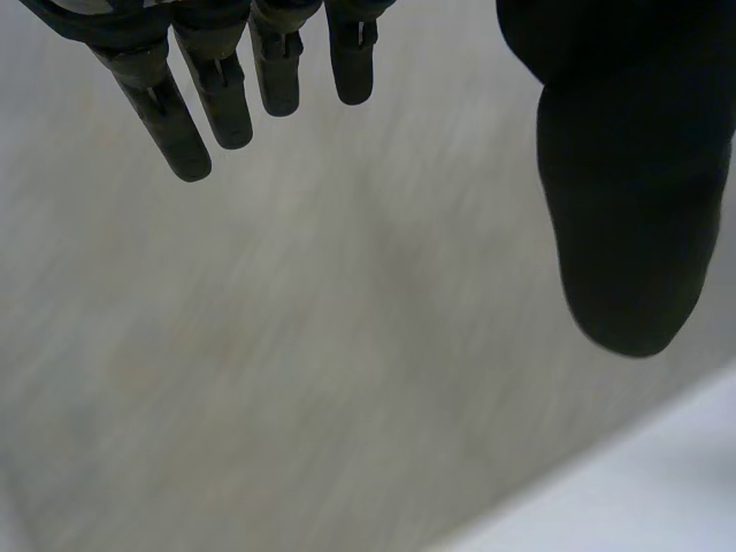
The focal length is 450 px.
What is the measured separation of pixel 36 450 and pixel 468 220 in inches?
27.04

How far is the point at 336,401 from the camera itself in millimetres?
661

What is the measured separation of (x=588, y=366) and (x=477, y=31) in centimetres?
61.7

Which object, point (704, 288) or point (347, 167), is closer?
point (347, 167)

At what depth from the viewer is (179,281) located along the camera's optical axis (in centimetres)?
62.6

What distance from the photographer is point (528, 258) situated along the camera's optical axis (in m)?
0.767

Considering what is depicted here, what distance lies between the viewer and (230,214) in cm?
65.3

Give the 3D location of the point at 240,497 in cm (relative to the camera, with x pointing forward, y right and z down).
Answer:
(61.4, -17.6, 29.8)

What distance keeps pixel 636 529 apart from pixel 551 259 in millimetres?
413

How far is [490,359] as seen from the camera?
72.9 cm

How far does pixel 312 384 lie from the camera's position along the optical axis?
2.149ft

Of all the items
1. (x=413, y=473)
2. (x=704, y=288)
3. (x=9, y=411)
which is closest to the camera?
(x=9, y=411)

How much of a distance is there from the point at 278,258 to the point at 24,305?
0.330 m

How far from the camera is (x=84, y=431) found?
0.577m

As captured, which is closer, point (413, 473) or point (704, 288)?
point (413, 473)

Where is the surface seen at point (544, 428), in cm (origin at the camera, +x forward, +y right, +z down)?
(74.0, 28.8, 24.5)

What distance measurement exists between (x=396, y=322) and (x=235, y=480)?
318 millimetres

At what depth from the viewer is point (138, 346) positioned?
604 mm

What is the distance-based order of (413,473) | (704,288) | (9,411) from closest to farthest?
1. (9,411)
2. (413,473)
3. (704,288)

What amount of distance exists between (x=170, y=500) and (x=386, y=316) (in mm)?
387

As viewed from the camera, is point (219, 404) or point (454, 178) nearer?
point (219, 404)

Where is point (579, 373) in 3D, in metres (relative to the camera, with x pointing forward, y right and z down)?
(0.767, 0.358, 0.159)

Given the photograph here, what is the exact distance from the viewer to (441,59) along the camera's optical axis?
769 millimetres
